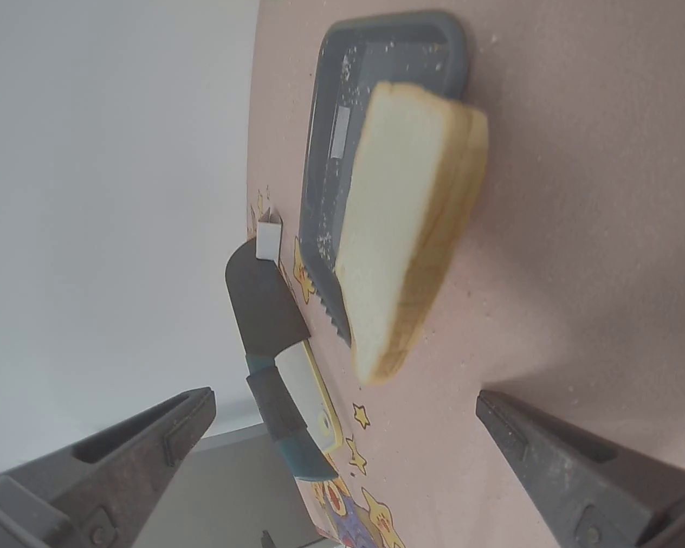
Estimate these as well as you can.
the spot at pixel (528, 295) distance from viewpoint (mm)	74
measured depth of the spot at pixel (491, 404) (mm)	84
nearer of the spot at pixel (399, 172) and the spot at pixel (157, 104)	spot at pixel (399, 172)
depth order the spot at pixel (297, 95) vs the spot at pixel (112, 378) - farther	spot at pixel (112, 378)
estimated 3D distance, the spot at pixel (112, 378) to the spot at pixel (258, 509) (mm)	687
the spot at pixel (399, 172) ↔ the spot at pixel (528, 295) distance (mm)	52
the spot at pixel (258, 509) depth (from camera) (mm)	843
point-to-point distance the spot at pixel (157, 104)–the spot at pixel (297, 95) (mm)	307
